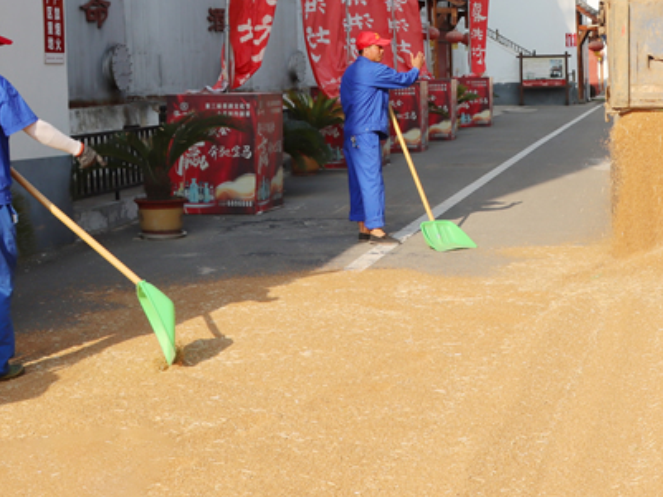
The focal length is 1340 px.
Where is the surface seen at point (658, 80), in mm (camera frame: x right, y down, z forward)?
(2244, -1165, 9046)

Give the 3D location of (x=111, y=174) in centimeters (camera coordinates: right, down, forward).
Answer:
(-217, -75, 1397)

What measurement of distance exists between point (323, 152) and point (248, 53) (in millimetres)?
3053

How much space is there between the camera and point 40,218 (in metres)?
11.4

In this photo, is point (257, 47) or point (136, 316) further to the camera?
point (257, 47)

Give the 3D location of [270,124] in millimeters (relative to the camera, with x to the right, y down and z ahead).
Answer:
(-617, -1289, 14218)

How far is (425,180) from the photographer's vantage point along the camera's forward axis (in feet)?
55.4

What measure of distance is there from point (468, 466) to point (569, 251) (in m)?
5.19

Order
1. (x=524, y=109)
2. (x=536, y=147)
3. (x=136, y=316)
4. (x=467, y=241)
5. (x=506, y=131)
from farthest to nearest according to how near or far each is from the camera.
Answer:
(x=524, y=109)
(x=506, y=131)
(x=536, y=147)
(x=467, y=241)
(x=136, y=316)

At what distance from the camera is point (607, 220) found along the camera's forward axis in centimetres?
1172

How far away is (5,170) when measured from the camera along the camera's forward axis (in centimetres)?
696

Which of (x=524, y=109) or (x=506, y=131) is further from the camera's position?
(x=524, y=109)

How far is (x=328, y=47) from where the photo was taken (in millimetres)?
19337

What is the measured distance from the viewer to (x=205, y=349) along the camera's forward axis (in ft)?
23.7

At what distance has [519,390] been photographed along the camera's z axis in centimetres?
596

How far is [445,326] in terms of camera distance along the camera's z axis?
7439 mm

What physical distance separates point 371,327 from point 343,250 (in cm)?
335

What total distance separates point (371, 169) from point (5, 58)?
298 centimetres

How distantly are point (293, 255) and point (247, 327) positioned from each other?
2.98 metres

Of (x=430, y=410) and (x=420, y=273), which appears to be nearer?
(x=430, y=410)

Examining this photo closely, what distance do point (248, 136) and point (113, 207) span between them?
1559mm

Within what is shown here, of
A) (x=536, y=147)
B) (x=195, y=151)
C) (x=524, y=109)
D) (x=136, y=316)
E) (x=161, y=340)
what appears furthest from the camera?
(x=524, y=109)

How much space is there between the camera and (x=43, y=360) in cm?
724
